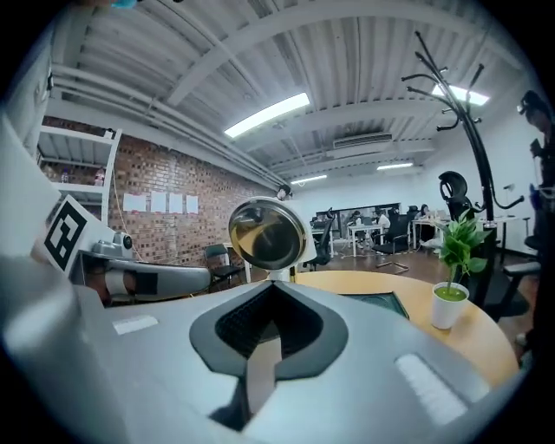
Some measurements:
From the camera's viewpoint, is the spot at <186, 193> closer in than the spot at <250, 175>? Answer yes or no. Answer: Yes
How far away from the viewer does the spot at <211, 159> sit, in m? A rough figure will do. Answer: I'd estimate 2.4 meters.
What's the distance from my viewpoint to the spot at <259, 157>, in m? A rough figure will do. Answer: Depth: 3.4 meters.
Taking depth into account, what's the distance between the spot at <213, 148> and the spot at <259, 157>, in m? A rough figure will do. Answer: About 1.5 meters, straight-line.
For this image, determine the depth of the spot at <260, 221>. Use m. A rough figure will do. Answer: I'd estimate 0.2 meters.
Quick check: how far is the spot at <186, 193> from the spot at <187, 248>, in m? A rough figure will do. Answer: About 0.9 meters apart.
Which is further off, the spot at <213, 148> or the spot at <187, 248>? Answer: The spot at <213, 148>, it's more distant.
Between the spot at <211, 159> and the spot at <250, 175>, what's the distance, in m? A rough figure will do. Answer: About 1.3 meters.
